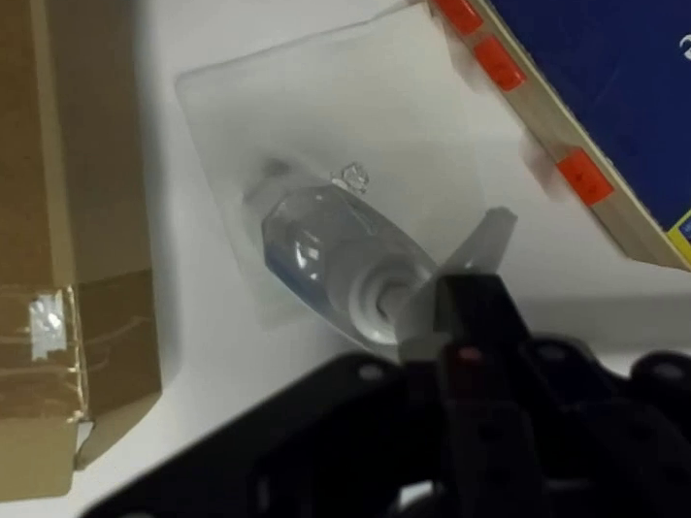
So how far is the thin white tissue at column 332, row 85 from point column 341, row 137? Measure in millimetres. Use a full sentence.
The distance of the thin white tissue at column 332, row 85 from point column 341, row 137 is about 24 mm.
what is distance of the thin white tissue at column 332, row 85 to the camera
Measure in millimetres. Use a full sentence.
The thin white tissue at column 332, row 85 is at a depth of 326 mm.
Compare the depth of point column 166, row 496 and point column 212, row 95; which is closer to the camera? Use a full sentence.
Of point column 166, row 496 and point column 212, row 95, the lower depth value goes to point column 166, row 496.
Quick one: depth of point column 171, row 244? Measure in millimetres. Use a full sentence.
As far as I can tell, point column 171, row 244 is 326 mm from the camera.
